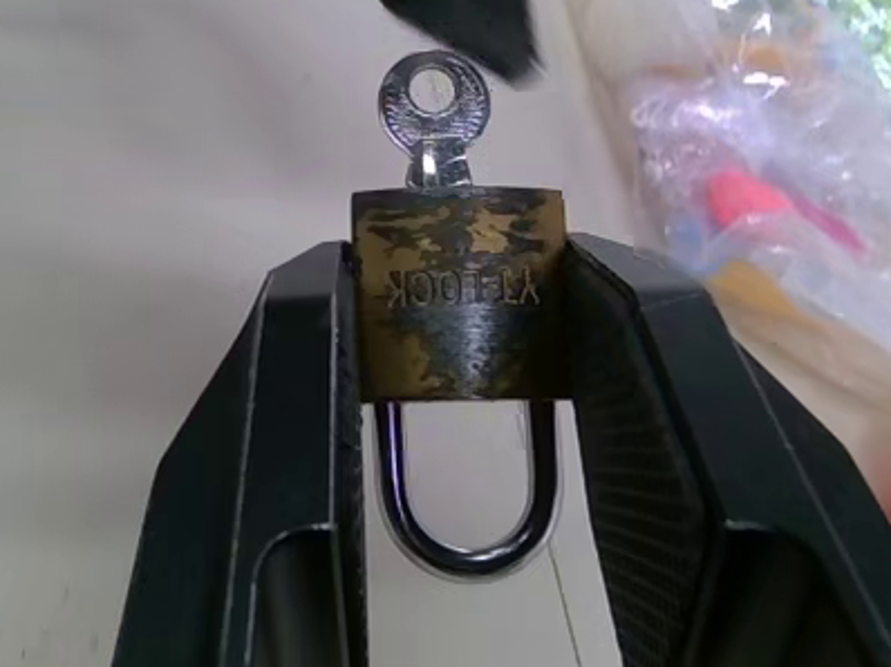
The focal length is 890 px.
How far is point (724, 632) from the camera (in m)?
0.061
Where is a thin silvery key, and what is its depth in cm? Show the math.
Position in the image: (430, 117)
Endpoints: (381, 118), (489, 118)
Size in the image = 489 - 381 = 108 px
Physical size: about 1.3 cm
Distance = focal length * physical size / size in the image = 890 * 1.3 / 108 = 10.7 cm
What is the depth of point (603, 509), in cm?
8.0
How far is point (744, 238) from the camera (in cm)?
38.9
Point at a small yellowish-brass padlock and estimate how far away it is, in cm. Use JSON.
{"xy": [455, 287], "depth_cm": 9.4}
